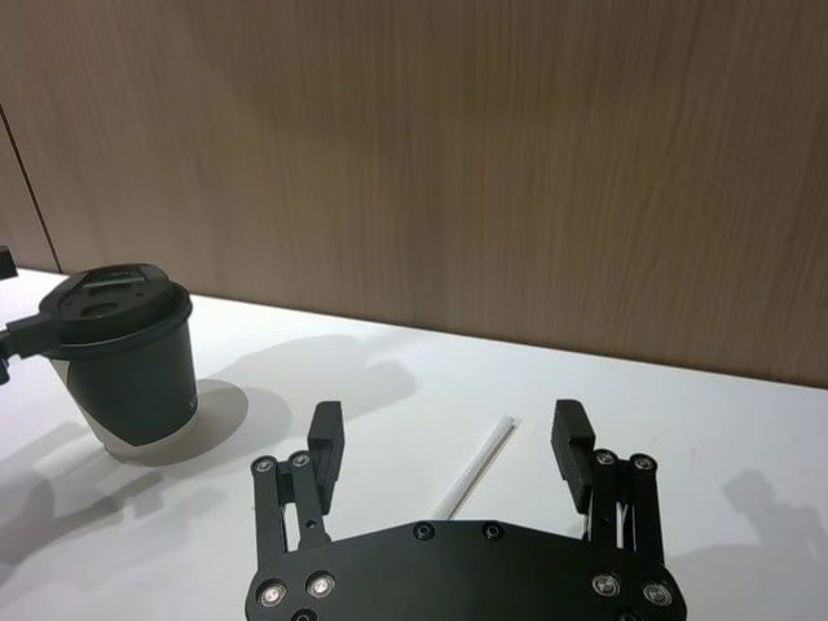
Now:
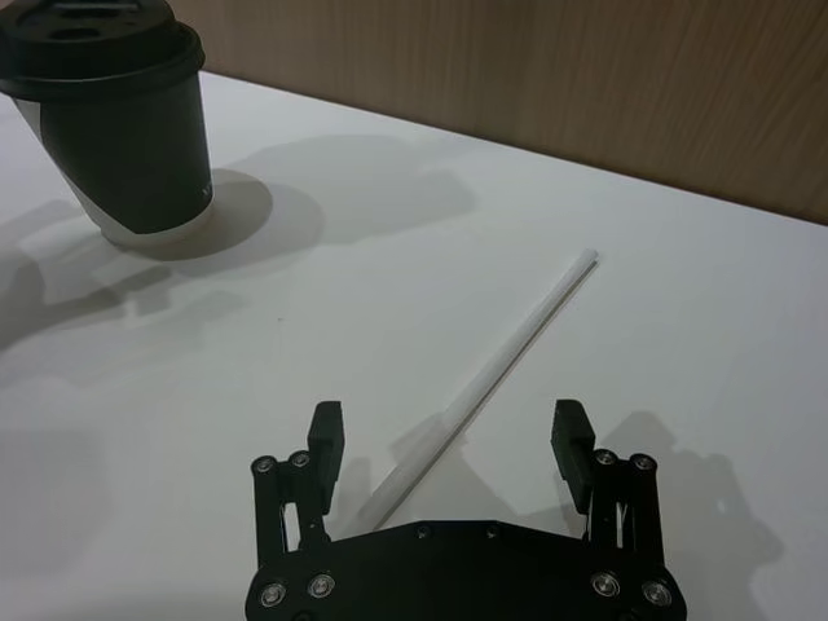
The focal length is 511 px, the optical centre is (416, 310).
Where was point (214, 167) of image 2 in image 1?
[199, 380]
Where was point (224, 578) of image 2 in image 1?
out of view
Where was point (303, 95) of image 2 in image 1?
[273, 306]
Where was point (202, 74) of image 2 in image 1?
[189, 297]
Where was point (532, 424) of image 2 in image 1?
hidden
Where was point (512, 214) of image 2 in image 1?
[446, 391]
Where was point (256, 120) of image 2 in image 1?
[234, 333]
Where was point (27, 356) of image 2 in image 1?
[37, 567]
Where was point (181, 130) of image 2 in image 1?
[174, 362]
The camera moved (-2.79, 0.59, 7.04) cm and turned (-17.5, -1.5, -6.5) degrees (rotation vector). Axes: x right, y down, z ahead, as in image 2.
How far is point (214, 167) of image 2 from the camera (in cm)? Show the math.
In image 1: (199, 380)
Lens distortion: small
Corrected for the turn = (199, 380) rotated by (17.5, 1.5, 6.5) degrees = (215, 199)
Shift in y = 199 - 167 = 32 px
Pixels from centre = 199 - 310 = -111 px
Depth = (focal length * move down - pixels from centre * move ahead) / shift = (511 * 0.59 - (-111) * 7.04) / 32 = (301.49 - (-781.44)) / 32 = 1082.93 / 32 = 33.8 cm
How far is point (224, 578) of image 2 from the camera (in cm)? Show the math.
In image 1: out of view, so can't triangulate
Depth by eye: about 16.6 cm
